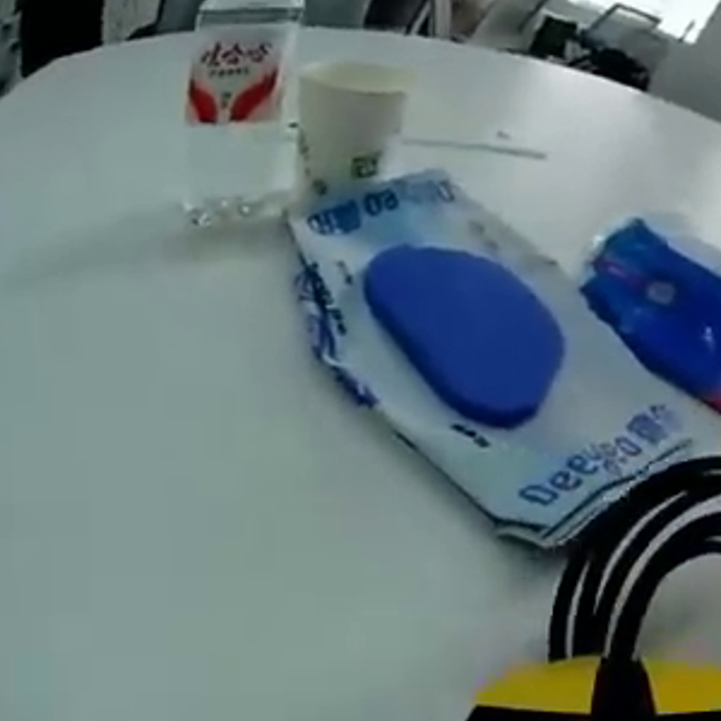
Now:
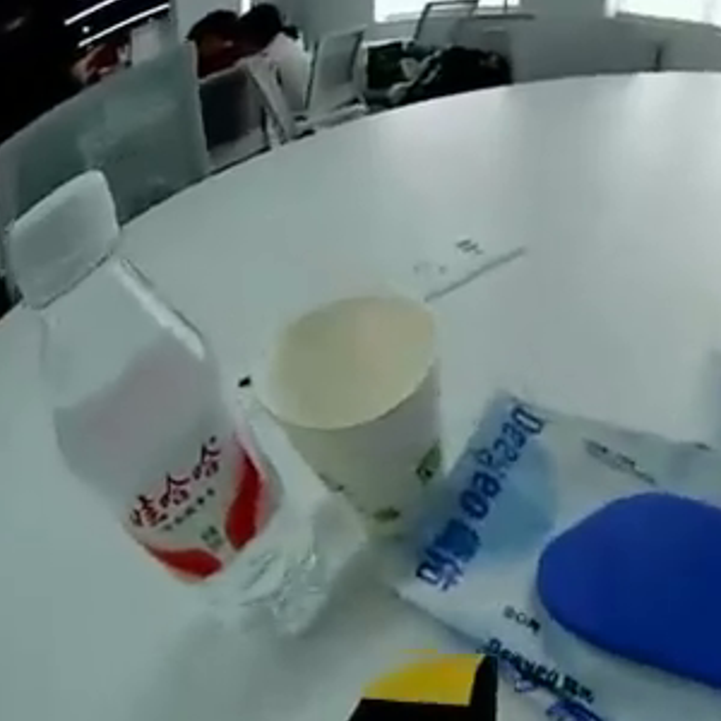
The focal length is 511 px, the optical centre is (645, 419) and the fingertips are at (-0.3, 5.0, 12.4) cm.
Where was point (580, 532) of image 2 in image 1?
[423, 251]
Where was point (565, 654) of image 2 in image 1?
[352, 304]
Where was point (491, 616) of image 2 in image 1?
[328, 260]
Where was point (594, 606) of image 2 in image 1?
[395, 291]
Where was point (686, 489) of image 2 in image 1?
[521, 274]
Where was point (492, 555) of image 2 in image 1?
[360, 237]
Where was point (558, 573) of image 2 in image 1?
[389, 261]
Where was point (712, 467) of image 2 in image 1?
[552, 277]
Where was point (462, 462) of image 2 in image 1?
[385, 182]
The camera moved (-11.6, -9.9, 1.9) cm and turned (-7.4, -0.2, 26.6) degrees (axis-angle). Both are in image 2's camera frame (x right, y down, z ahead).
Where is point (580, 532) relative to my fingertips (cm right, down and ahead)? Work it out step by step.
Match in image 1: (423, 251)
Lens distortion: too large to triangulate
Estimated depth ≈ 20.2 cm
Right of the camera = (x − centre x) × depth / focal length = (580 − 645) × 20.2 / 511 = -2.6 cm
Down from the camera = (y − centre y) × depth / focal length = (532 − 419) × 20.2 / 511 = 4.5 cm
From the fingertips = (right, down, depth) − fingertips = (-2.6, 4.5, 20.2) − (-0.3, 5.0, 12.4) = (-2.3, -0.5, 7.8) cm
Would the fingertips close on that exact spot? no
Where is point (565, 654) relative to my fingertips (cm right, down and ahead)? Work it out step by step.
Match in image 1: (352, 304)
Lens distortion: large, but it mostly cancels out here
With the camera's turn undone = (352, 304) rotated by (7.4, 0.2, -26.6) degrees = (313, 383)
Disparity in y = 383 − 654 = -271 px
Pixels from centre = 383 − 419 = -36 px
Depth = (focal length × move down − pixels from centre × move ahead) / disparity = (511 × (-9.9) − (-36) × 1.9) / (-271) = (-5058.9 − (-68.4)) / (-271) = -4990.5 / (-271) = 18.4 cm
Right of the camera ≈ -3.1 cm
Down from the camera ≈ 9.3 cm
From the fingertips = (right, down, depth) − fingertips = (-3.1, 9.3, 18.4) − (-0.3, 5.0, 12.4) = (-2.8, 4.3, 6.0) cm
Would the fingertips close on that exact spot? no
